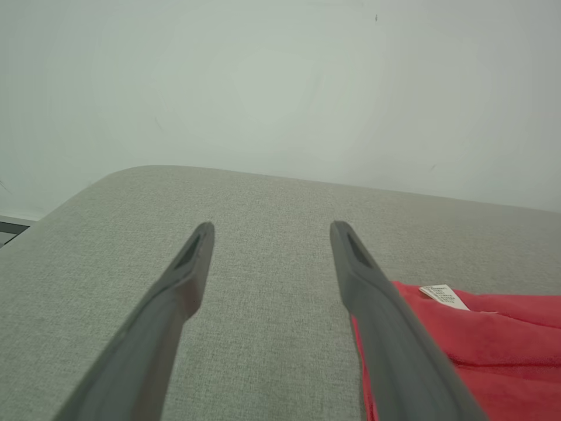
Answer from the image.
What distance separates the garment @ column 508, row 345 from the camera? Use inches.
Approximately 7.9 inches.
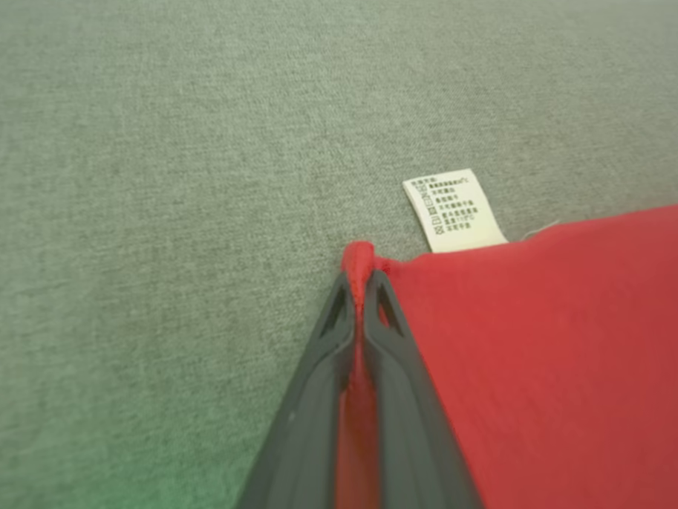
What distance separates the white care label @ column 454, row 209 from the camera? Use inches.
Approximately 4.6 inches.
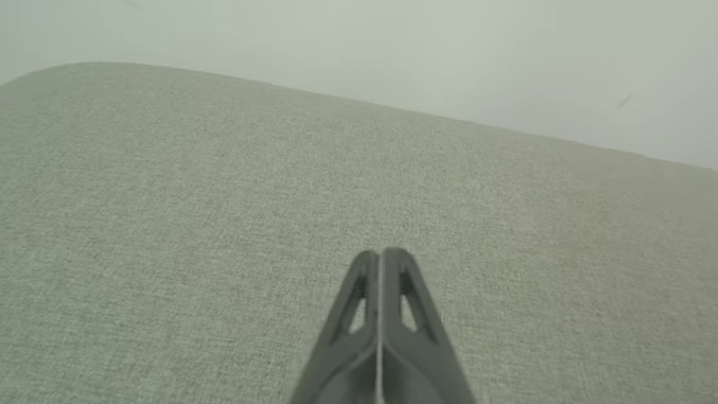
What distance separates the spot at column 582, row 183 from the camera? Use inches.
Approximately 14.5 inches.
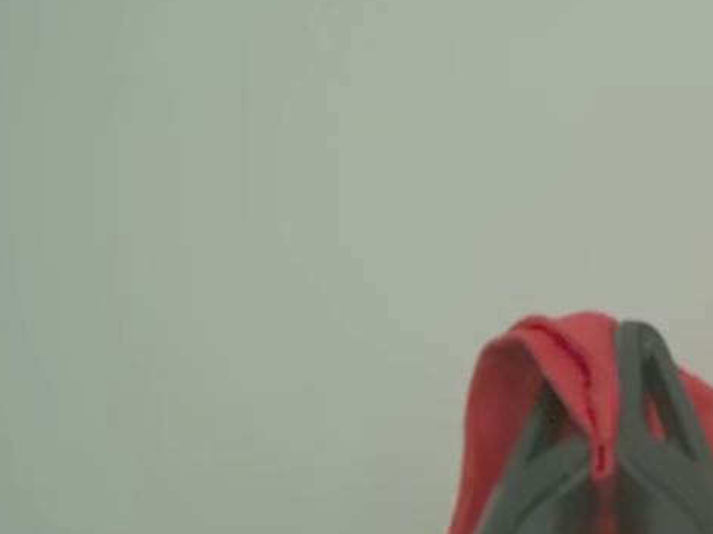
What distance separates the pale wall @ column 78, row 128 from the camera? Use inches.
Approximately 11.4 inches.
